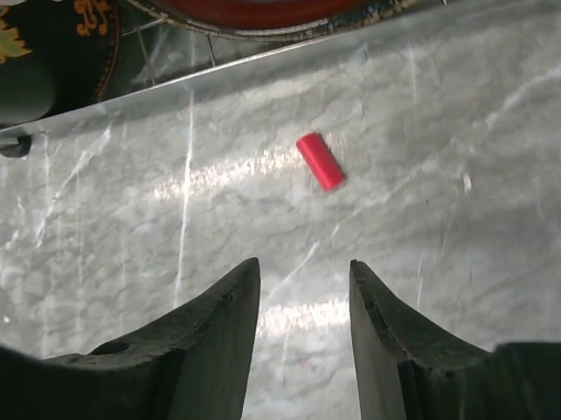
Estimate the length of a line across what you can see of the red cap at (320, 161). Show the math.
True size ≈ 3.1 cm
Edge pixels: (304, 134), (337, 187)
Size in pixels = sqrt((337 - 304)^2 + (187 - 134)^2) = 62 px
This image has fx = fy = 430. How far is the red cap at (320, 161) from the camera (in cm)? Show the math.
Distance from the camera = focal length * true size / size in pixels = 430 * 3.1 / 62 = 21.5 cm
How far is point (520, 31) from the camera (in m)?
0.196
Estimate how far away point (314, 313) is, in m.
0.244
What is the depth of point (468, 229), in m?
0.215
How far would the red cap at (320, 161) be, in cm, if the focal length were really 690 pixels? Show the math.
Distance from the camera = focal length * true size / size in pixels = 690 * 3.1 / 62 = 34.5 cm
